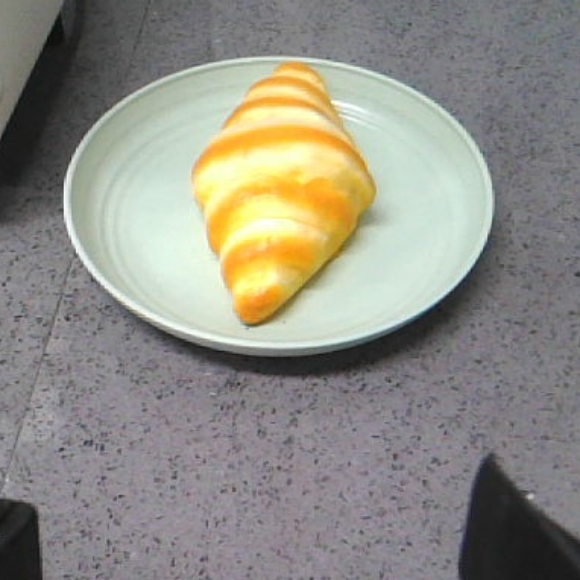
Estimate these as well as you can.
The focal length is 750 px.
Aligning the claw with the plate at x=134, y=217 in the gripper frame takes five centimetres left and zero centimetres up.
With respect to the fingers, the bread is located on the right.
